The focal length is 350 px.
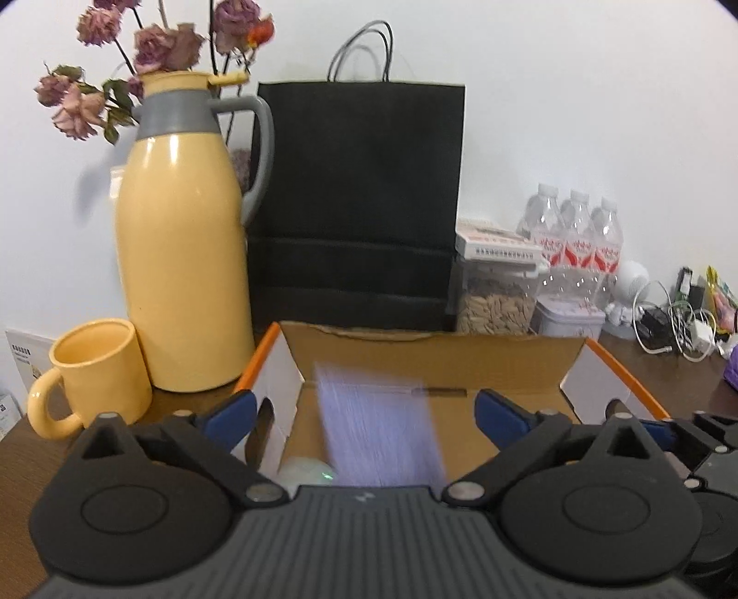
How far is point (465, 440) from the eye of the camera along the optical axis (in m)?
0.281

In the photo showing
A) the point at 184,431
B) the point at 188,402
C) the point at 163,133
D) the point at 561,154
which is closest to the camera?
the point at 184,431

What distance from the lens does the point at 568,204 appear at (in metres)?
0.466

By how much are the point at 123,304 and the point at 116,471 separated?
675 mm

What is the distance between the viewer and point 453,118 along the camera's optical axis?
33.8cm

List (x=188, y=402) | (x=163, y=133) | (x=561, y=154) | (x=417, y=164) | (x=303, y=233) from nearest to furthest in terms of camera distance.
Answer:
(x=163, y=133) → (x=188, y=402) → (x=417, y=164) → (x=303, y=233) → (x=561, y=154)

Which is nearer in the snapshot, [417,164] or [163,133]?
[163,133]

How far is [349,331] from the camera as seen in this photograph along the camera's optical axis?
1.044ft

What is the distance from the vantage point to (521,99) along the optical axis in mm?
420

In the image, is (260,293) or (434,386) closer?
(434,386)

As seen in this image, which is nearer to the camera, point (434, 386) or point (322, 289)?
point (434, 386)

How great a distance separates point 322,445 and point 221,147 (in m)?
0.288

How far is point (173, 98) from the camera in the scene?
0.760 feet

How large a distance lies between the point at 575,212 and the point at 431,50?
0.335 metres

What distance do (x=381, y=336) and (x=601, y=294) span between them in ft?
1.400

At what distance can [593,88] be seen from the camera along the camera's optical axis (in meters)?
0.395

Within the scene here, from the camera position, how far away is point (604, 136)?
42.6 cm

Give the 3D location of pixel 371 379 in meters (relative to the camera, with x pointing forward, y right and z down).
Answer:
(0.338, 0.004, 0.072)

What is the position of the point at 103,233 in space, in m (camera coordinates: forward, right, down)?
(0.513, -0.512, -0.143)

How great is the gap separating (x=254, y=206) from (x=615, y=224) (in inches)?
21.37

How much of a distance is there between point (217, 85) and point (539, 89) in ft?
1.508

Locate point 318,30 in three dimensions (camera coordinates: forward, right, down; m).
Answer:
(0.390, -0.073, -0.418)

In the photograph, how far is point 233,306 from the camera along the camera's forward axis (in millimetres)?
324
